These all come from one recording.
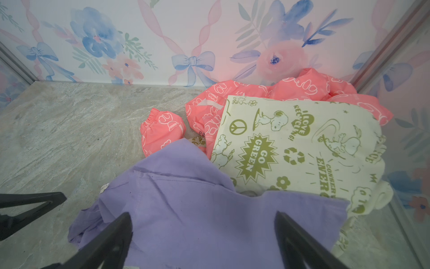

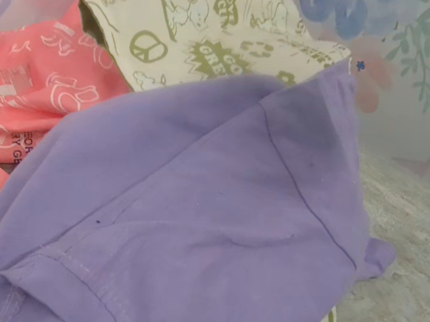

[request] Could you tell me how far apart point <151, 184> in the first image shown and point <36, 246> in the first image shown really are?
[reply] My estimate is 0.283 meters.
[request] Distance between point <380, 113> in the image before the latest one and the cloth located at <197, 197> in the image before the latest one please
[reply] roughly 0.341 meters
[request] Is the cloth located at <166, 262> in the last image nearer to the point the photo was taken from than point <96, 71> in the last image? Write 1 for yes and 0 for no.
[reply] 1
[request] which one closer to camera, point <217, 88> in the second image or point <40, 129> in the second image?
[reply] Going with point <217, 88> in the second image.
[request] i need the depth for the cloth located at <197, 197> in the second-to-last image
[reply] Roughly 0.210 meters.
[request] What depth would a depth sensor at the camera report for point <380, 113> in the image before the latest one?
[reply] It's 0.261 meters away.
